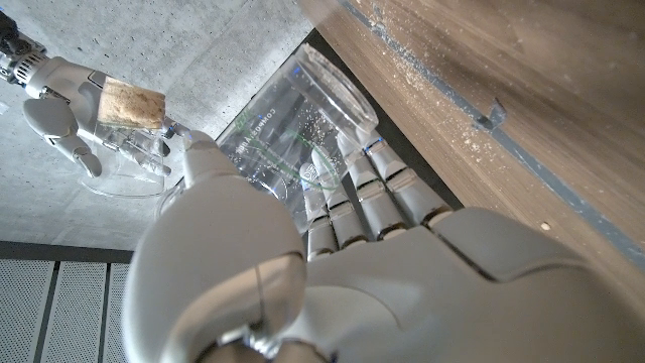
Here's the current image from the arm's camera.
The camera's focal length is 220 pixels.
Need depth of point (x=76, y=187) from the camera. I need it in centimeters. Leave out the unit.
Answer: 95
What's the distance to point (x=107, y=59) from the camera position (centimeters)? Leave out the unit.
Answer: 69
What's the 3D distance point (x=76, y=187) to point (x=430, y=47) (centimeters)? Leave out the unit.
Answer: 136
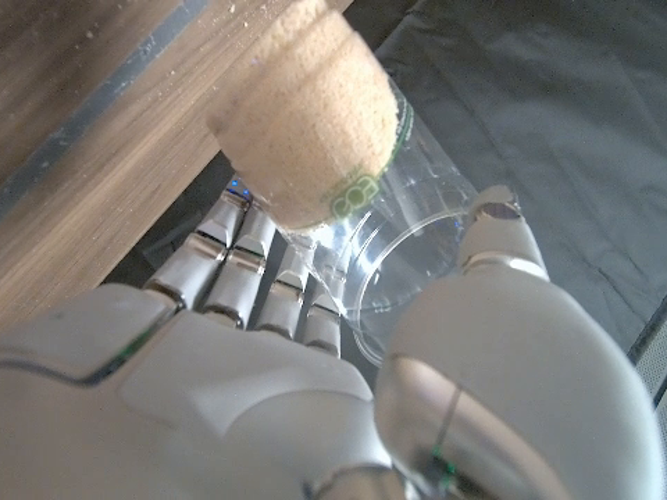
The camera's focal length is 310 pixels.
Need depth of point (x=666, y=303) from the camera. I need it in centimeters. Leave out the unit.
Answer: 72
What's the distance to point (x=467, y=121) from the camera position (centimeters)? Leave out the unit.
Answer: 56
What's the 3D distance point (x=467, y=121) to point (x=620, y=184) (centimeters)? Leave out the unit.
Answer: 37
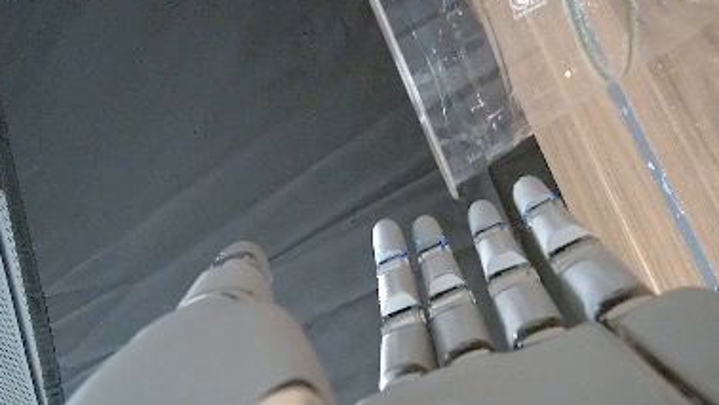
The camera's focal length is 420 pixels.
Need depth of point (x=299, y=223) from the camera. I need it in centimeters. Leave out the unit.
Answer: 63
What's the distance to point (x=586, y=183) from the camera position (centimeters)? Leave out the unit.
Answer: 40
What's the 3D distance point (x=322, y=115) to point (x=299, y=223) (centimeters)? Leave out the unit.
Answer: 15
